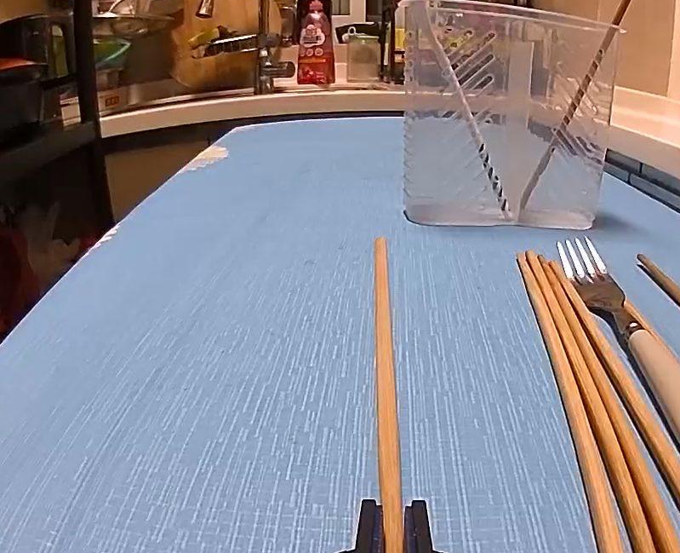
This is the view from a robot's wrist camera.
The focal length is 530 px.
Prompt: Report the depth value at the thin wooden stick at pixel (603, 48). In cm, please. Number only. If it isn't there, say 'n/a'.
Response: 30.1

Prompt: Point to the blue tabletop. If it isn't there, say 'n/a'.
Response: (140, 429)

Prompt: Compute the depth of the lone chopstick at pixel (387, 386) in camera coordinates. In cm, please. Number only. If it isn't there, say 'n/a'.
Response: 17.8

